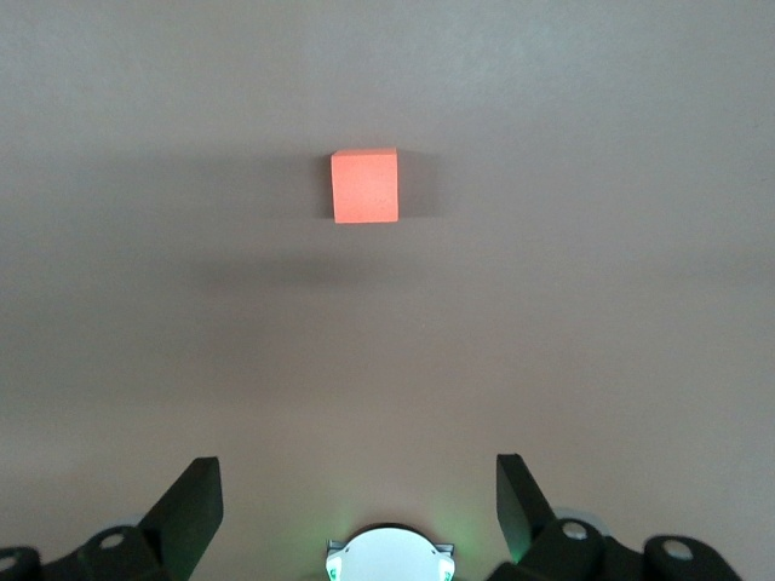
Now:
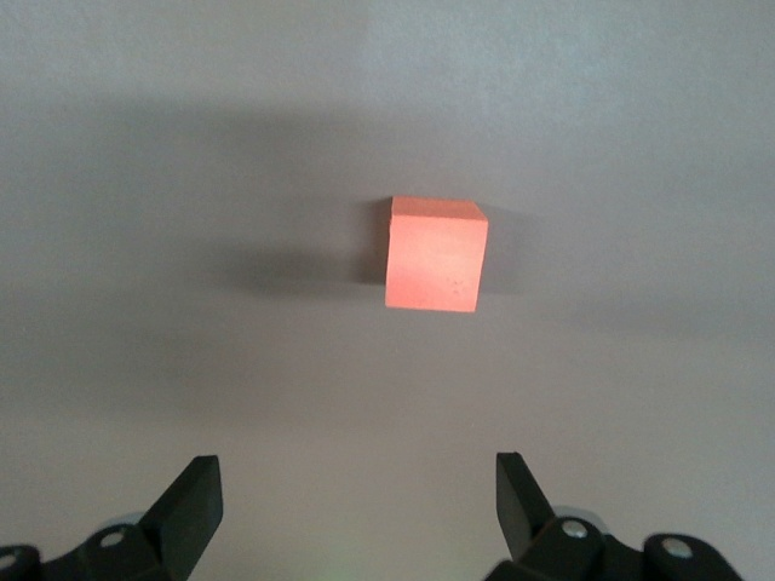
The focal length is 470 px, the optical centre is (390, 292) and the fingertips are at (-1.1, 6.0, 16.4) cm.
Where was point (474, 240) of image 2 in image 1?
[388, 168]
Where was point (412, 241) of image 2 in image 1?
[347, 174]
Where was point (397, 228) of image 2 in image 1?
[336, 166]
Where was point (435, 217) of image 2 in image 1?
[360, 155]
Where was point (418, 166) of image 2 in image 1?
[353, 127]
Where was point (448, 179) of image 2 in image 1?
[375, 134]
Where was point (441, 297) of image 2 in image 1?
[372, 212]
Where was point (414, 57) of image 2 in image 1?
[340, 49]
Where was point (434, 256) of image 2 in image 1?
[363, 184]
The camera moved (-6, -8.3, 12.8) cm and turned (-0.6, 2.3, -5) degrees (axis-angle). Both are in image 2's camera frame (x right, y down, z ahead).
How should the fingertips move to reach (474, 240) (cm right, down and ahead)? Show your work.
Same point in image 1: (388, 168)
Lens distortion: small
Corrected for the turn = (388, 168) rotated by (0.6, -2.3, 5) degrees = (380, 162)
Parallax in x = 380 - 474 = -94 px
Pixels from centre = 380 - 390 = -10 px
Depth = (focal length * move right - pixels from centre * move ahead) / parallax = (470 * (-6) - (-10) * 12.8) / (-94) = (-2820 - (-128)) / (-94) = -2692 / (-94) = 28.6 cm
Right of the camera = (x - centre x) * depth / focal length = (474 - 390) * 28.6 / 470 = 5.1 cm
Down from the camera = (y - centre y) * depth / focal length = (240 - 292) * 28.6 / 470 = -3.2 cm
Offset = (right, down, depth) - fingertips = (5.1, -3.2, 28.6) - (-1.1, 6.0, 16.4) = (6.2, -9.2, 12.2) cm
Would the fingertips close on that exact spot? no
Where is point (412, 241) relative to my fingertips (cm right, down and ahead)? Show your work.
Same point in image 1: (347, 174)
Lens distortion: small
Corrected for the turn = (347, 174) rotated by (0.6, -2.3, 5) degrees = (339, 164)
Parallax in y = 164 - 241 = -77 px
Pixels from centre = 164 - 292 = -128 px
Depth = (focal length * move down - pixels from centre * move ahead) / parallax = (470 * (-8.3) - (-128) * 12.8) / (-77) = (-3901 - (-1638.4)) / (-77) = -2262.6 / (-77) = 29.4 cm
Right of the camera = (x - centre x) * depth / focal length = (412 - 390) * 29.4 / 470 = 1.4 cm
Down from the camera = (y - centre y) * depth / focal length = (241 - 292) * 29.4 / 470 = -3.2 cm
Offset = (right, down, depth) - fingertips = (1.4, -3.2, 29.4) - (-1.1, 6.0, 16.4) = (2.5, -9.2, 13.0) cm
Would the fingertips close on that exact spot? no
